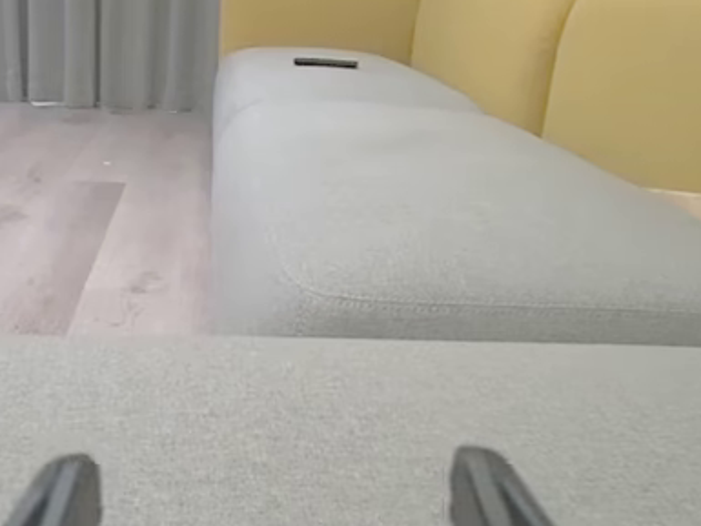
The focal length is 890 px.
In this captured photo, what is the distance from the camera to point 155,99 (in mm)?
3894

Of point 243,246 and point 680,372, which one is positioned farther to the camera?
point 243,246

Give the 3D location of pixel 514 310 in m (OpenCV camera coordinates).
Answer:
(0.137, 0.042, 0.771)

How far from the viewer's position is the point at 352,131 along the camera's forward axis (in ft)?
4.253

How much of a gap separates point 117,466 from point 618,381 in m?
0.281

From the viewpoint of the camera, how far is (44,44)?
12.268ft

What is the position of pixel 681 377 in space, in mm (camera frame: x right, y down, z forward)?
(186, 66, 515)

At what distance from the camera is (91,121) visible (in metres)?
3.435

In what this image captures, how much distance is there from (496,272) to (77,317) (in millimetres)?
936

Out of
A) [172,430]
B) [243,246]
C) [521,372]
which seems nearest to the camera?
[172,430]

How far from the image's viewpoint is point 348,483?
363 mm

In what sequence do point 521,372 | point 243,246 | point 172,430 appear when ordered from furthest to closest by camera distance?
point 243,246 > point 521,372 > point 172,430

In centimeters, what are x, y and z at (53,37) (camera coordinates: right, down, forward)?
(-122.6, -92.6, 373.7)

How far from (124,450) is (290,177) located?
73.4 cm

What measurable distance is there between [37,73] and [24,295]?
2.439 m

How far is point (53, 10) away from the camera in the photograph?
12.163ft

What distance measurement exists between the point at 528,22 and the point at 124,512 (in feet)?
5.773

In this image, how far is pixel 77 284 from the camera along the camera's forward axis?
5.527ft

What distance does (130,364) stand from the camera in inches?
18.66

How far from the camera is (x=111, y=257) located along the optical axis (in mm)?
1864

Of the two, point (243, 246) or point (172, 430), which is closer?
point (172, 430)

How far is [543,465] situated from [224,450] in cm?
14.1

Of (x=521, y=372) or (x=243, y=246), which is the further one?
(x=243, y=246)
